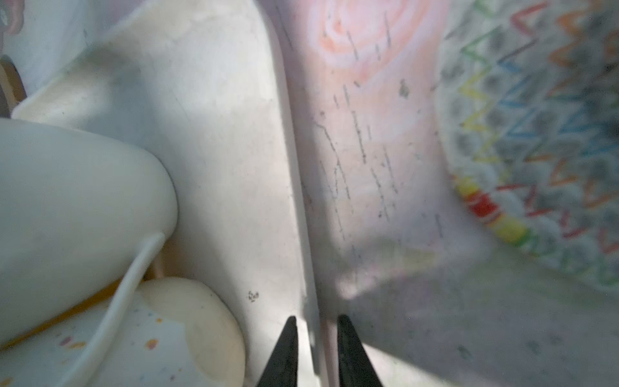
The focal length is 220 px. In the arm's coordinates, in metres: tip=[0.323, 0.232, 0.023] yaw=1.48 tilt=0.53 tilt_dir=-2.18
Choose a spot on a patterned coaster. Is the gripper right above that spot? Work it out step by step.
Patterned coaster: pixel (527, 101)
Spot straight below the gripper: (312, 326)
Offset right in the picture ≈ 0.060 m
Offset up in the picture ≈ 0.082 m
Picture right, in the arm's axes = (cos(yaw), sin(yaw)) = (cos(1.48), sin(1.48)) = (0.091, 0.996)
Picture up, in the arm's axes = (-sin(yaw), cos(yaw)) = (-0.996, 0.091)
Move = offset right * picture right + offset up * picture up = 0.060 * (0.091, 0.996) + 0.082 * (-0.996, 0.091) = (-0.076, 0.067) m
Goal = tip + move = (0.323, 0.232) + (-0.076, 0.067) = (0.247, 0.299) m
Distance to move = sqrt((-0.076)^2 + 0.067^2) = 0.101 m
Lined up (within 0.02 m)? 0.101 >= 0.02, so no
